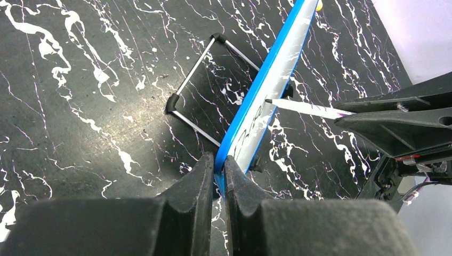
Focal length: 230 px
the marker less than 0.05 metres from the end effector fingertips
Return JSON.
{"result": false}
